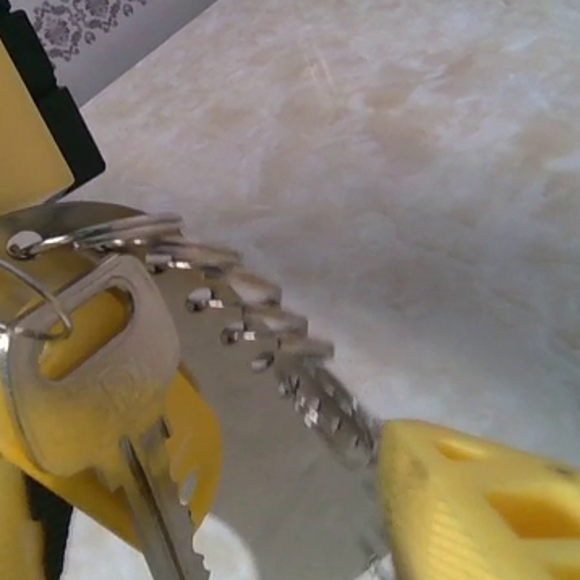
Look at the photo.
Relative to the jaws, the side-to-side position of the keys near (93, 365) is 0.6 in left.
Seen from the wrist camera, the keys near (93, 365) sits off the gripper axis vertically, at 1.0 in up.
